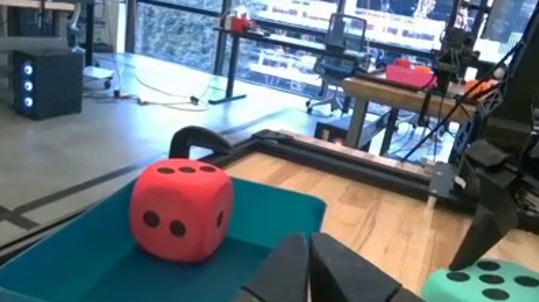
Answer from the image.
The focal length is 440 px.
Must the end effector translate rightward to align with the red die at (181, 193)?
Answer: no
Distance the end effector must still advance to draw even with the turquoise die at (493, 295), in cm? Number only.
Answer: 15.5
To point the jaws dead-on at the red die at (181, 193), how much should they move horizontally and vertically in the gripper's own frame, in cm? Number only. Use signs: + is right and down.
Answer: -9.1, +9.8
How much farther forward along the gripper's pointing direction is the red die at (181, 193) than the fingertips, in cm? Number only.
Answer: 26.9
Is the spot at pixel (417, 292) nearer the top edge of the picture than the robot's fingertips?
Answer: no
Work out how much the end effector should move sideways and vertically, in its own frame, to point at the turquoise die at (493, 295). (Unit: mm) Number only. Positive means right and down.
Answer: +140, +125
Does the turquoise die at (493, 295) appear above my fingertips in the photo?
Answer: no
